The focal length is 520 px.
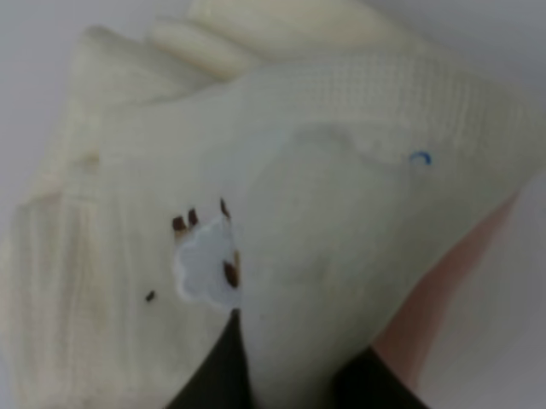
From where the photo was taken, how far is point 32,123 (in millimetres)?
217

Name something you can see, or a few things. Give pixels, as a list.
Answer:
- cream towel [257,170]
- pink towel [435,298]

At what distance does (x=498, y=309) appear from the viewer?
0.639 feet

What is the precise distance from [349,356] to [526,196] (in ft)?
0.42

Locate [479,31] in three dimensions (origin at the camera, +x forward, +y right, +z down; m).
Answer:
(0.191, 0.074, -0.064)

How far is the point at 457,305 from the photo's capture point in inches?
7.77

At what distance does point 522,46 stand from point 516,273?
8.3 centimetres

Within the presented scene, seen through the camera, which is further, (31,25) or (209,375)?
(31,25)

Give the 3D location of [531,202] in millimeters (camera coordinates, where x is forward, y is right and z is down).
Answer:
(191, 94, -1)

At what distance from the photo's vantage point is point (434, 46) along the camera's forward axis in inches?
7.56

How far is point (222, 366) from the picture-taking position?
0.09 m

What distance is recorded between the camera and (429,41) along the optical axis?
193 mm

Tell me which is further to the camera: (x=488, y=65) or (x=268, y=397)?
(x=488, y=65)

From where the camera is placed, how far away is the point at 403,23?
196 mm

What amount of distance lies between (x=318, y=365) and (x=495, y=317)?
0.13m

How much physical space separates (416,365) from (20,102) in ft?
0.63

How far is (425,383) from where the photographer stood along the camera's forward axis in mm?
200
